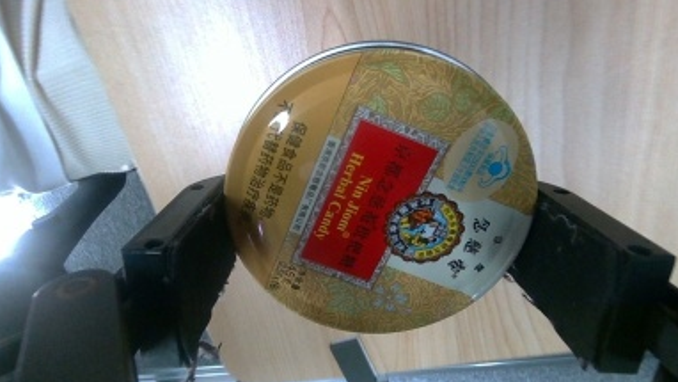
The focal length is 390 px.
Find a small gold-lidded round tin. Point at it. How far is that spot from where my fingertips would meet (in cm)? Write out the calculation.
Where the fingertips would meet: pixel (363, 205), depth ≈ 11.2 cm
Small gold-lidded round tin: pixel (382, 187), depth ≈ 8.1 cm
Ahead = object depth - fingertip depth = 8.1 - 11.2 = -3.1 cm
Right of the fingertips ≈ 0.2 cm
Down from the fingertips ≈ -0.6 cm
Straight-line distance = √(ahead² + right² + down²) = √((-3.1)² + 0.2² + (-0.6)²) = 3.2 cm
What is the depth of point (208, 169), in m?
0.223
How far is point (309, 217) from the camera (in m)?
0.084
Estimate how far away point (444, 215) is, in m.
0.083
